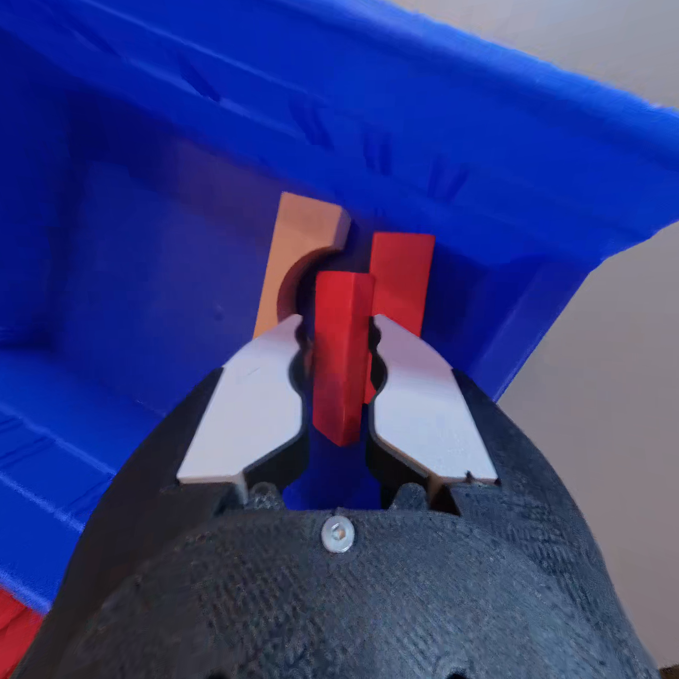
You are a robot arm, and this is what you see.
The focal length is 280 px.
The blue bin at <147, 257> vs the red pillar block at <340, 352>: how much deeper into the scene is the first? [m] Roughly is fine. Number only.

0.04

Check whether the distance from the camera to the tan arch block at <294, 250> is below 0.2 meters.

yes

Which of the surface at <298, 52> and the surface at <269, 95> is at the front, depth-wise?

surface at <298, 52>

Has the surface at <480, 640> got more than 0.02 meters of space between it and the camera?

yes

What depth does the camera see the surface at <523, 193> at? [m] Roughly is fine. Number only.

0.07

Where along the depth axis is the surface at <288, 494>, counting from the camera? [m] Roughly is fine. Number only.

0.20

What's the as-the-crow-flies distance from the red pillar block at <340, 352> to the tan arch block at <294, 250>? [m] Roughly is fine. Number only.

0.05

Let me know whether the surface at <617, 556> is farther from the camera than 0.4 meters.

no

